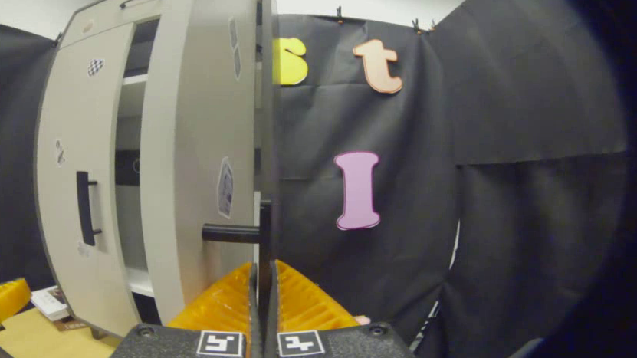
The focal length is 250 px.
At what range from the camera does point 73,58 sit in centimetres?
25.2

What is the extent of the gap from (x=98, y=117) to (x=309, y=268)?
2.783ft

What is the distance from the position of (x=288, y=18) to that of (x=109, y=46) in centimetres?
78.4

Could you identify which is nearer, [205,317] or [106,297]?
[205,317]

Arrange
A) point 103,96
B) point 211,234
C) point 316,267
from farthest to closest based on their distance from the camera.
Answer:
1. point 316,267
2. point 103,96
3. point 211,234

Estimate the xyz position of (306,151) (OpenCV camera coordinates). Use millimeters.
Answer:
(-41, -109, 855)

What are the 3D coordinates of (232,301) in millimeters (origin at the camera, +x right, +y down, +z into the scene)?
(-33, 61, 88)

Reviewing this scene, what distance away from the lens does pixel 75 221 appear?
0.280m

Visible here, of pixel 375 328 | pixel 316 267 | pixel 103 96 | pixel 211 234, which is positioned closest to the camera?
pixel 375 328

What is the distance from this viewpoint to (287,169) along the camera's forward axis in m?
0.848

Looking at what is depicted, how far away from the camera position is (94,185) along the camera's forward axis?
281mm

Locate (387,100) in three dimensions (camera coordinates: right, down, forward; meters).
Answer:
(0.284, -0.336, 0.894)

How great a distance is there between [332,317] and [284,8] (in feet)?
3.859

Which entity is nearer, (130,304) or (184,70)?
(184,70)

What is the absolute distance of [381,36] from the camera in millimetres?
886

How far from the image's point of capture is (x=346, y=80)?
87.0 centimetres

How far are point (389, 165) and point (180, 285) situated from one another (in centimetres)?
88.4

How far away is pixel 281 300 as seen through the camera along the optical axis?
9.4cm

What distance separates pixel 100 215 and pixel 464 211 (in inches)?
45.68

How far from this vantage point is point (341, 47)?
0.868 meters

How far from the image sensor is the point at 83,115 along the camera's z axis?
268mm

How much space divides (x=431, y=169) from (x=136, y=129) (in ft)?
3.421

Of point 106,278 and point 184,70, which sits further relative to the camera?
point 106,278
